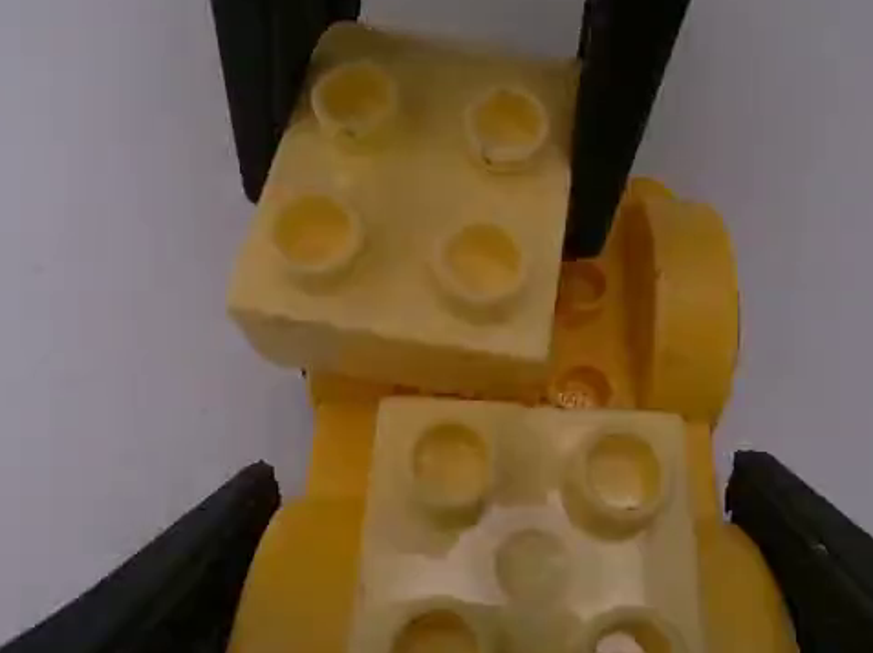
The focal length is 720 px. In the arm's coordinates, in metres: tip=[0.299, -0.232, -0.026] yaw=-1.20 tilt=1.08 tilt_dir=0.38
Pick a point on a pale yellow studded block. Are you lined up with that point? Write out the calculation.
Pale yellow studded block: at (529, 567)
Spot straight below the gripper: (508, 498)
Error right in the image ≈ 0.002 m
Error up in the image ≈ -0.014 m
Image right, in the arm's axes = (cos(yaw), sin(yaw)) = (cos(-1.20), sin(-1.20)) = (0.362, -0.932)
Image up, in the arm's axes = (-sin(yaw), cos(yaw)) = (0.932, 0.362)
Move = error right * image right + error up * image up = 0.002 * (0.362, -0.932) + (-0.014) * (0.932, 0.362) = (-0.012, -0.007) m
Target = tip + move = (0.299, -0.232) + (-0.012, -0.007) = (0.287, -0.239) m
Length of the move = sqrt((-0.012)^2 + (-0.007)^2) = 0.014 m
Lined up (within 0.02 m)? 0.014 < 0.02, so yes
